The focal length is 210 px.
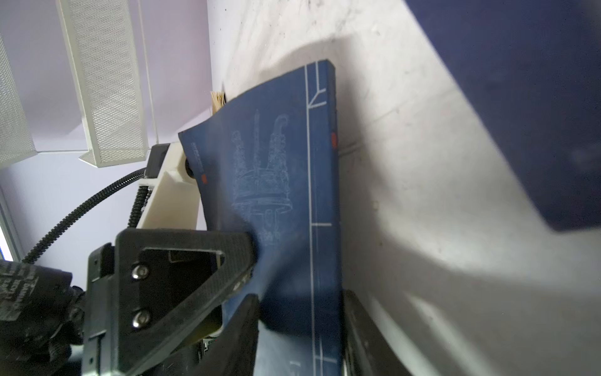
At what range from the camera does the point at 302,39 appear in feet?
0.418

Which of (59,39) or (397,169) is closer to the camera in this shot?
(397,169)

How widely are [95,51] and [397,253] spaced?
1.411ft

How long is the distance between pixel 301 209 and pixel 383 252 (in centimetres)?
4.1

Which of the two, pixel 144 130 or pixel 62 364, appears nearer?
pixel 62 364

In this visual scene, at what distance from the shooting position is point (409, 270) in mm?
83

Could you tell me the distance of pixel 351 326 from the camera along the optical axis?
0.243 ft

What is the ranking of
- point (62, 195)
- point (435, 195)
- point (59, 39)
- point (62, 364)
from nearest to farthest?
point (435, 195)
point (62, 364)
point (59, 39)
point (62, 195)

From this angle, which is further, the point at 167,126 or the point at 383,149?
the point at 167,126

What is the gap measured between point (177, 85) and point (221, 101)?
0.196 metres

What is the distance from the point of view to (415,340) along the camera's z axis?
0.084 meters

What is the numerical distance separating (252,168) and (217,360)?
79 mm

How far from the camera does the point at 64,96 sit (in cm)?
38.0

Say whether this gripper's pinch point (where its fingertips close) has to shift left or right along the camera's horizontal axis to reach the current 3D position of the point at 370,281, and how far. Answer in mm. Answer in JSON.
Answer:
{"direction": "right", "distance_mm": 37}

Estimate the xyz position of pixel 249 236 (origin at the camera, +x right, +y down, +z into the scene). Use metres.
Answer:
(-0.026, 0.027, 0.114)

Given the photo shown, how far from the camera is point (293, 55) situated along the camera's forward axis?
14.0 centimetres

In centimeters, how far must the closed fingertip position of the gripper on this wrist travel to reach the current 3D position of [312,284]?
1.1

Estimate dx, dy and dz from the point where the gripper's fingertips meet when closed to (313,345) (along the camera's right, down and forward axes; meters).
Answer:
(0.008, 0.019, 0.001)

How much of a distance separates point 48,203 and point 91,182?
0.253 ft

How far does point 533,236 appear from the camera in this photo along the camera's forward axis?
5.2 cm

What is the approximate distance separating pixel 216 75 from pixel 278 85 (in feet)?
1.196

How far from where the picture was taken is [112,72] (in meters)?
0.313

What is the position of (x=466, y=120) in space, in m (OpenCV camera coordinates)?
(0.049, -0.017, 0.060)

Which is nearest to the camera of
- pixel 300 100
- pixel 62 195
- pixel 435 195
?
pixel 435 195

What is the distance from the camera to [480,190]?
6.0cm

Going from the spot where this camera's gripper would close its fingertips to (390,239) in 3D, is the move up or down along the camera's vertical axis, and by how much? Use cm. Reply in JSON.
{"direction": "up", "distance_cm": 2.8}

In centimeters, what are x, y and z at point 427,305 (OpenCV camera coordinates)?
(4.8, 4.3, 7.8)
